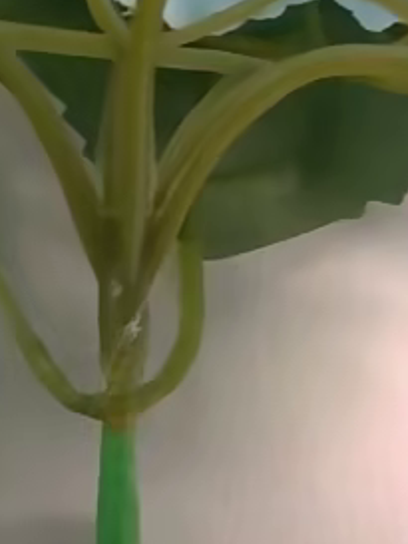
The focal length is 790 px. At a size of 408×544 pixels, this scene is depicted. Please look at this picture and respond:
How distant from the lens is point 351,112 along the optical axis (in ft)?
0.343

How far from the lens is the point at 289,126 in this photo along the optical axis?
104 mm

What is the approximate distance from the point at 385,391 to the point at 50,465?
0.153ft

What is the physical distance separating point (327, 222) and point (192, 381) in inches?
1.12

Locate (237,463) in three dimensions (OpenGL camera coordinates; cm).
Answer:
(0.4, -2.6, -11.1)

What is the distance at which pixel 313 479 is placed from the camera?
112 millimetres

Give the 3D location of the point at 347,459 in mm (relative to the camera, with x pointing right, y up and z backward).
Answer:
(19, -25, -112)

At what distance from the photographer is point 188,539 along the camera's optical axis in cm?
11.1

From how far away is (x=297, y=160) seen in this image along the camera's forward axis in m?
0.106

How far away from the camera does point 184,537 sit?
11.1cm

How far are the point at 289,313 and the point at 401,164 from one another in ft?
0.082

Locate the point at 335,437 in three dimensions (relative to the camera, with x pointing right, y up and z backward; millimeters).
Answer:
(17, -22, -112)

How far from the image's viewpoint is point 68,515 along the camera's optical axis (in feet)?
0.359

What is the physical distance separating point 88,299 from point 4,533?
3.4 centimetres

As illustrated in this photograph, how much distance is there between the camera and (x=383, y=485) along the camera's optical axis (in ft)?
0.371

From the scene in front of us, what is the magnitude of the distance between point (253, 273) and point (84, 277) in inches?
0.91

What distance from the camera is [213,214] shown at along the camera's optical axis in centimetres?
10.6
